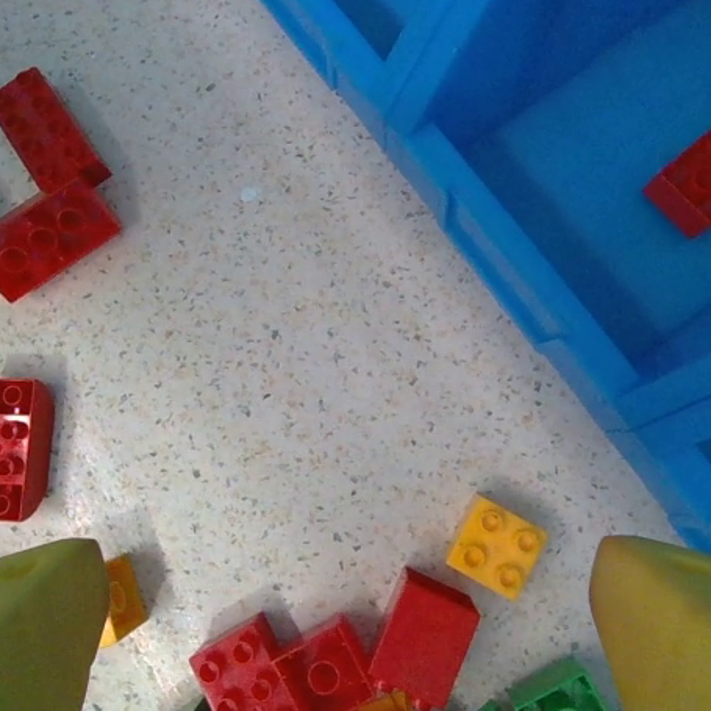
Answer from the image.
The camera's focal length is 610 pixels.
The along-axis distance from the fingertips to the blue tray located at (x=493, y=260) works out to 167 millimeters.
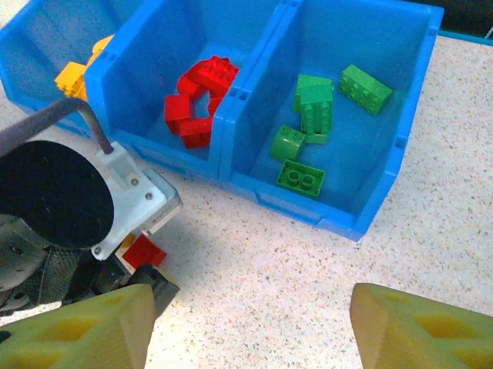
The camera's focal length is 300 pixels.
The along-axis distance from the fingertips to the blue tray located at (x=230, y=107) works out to 211 millimeters.
